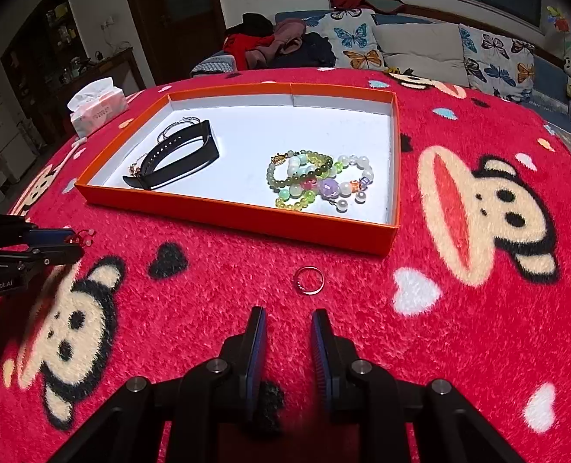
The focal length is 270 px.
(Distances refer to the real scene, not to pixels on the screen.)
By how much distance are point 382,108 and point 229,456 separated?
322mm

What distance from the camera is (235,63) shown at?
116.4 cm

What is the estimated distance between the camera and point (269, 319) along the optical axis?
142 millimetres

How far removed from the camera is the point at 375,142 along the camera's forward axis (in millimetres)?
229

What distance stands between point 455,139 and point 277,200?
19.9 centimetres

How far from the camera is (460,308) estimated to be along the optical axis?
0.13 meters

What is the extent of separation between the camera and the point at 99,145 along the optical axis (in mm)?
345

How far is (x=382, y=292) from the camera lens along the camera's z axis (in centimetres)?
14.3

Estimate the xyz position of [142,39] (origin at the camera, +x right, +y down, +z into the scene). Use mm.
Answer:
(-1290, -1769, 1690)

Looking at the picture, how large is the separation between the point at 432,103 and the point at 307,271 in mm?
289

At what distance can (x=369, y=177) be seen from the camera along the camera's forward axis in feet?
0.63

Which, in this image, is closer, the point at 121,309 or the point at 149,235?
the point at 121,309

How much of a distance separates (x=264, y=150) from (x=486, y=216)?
7.90 inches

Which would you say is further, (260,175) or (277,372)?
(260,175)

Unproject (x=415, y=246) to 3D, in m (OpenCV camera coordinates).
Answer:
(0.085, 0.009, 0.159)

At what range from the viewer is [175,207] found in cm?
18.2

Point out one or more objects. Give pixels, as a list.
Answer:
- ring [308,280]

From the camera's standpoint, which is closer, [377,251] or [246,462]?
[246,462]
